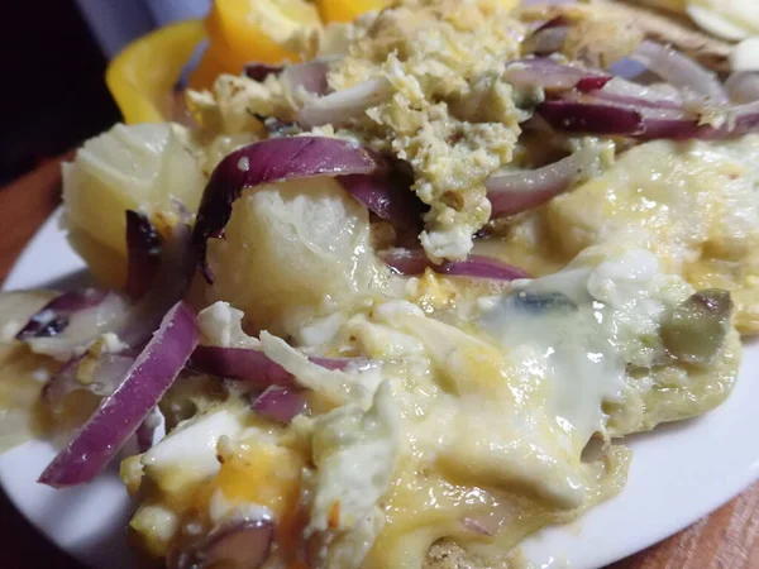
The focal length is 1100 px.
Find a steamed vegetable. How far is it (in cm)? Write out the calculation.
Pixel: (125, 187)
Endpoints: (77, 250), (177, 125)
Span in pixels = sqrt((177 - 77)^2 + (250 - 125)^2) = 160 px
Physical span ≈ 4.0 cm
Depth = focal length * physical span / span in pixels = 1100 * 4.0 / 160 = 27.5 cm
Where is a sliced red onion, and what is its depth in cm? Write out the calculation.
Pixel: (268, 172)
Endpoints: (197, 211), (348, 142)
Span in pixels = sqrt((348 - 197)^2 + (211 - 142)^2) = 166 px
Physical span ≈ 3.4 cm
Depth = focal length * physical span / span in pixels = 1100 * 3.4 / 166 = 22.5 cm
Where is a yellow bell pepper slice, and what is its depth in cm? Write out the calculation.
Pixel: (152, 71)
Endpoints: (122, 113), (190, 20)
Span in pixels = sqrt((190 - 122)^2 + (113 - 20)^2) = 115 px
Physical span ≈ 3.7 cm
Depth = focal length * physical span / span in pixels = 1100 * 3.7 / 115 = 35.4 cm
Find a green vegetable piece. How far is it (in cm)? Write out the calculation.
Pixel: (698, 326)
Endpoints: (677, 358), (722, 290)
Span in pixels = sqrt((722 - 677)^2 + (358 - 290)^2) = 82 px
Physical span ≈ 1.6 cm
Depth = focal length * physical span / span in pixels = 1100 * 1.6 / 82 = 21.5 cm
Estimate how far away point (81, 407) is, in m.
0.24
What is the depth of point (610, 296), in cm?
21.7
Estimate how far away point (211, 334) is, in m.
0.22
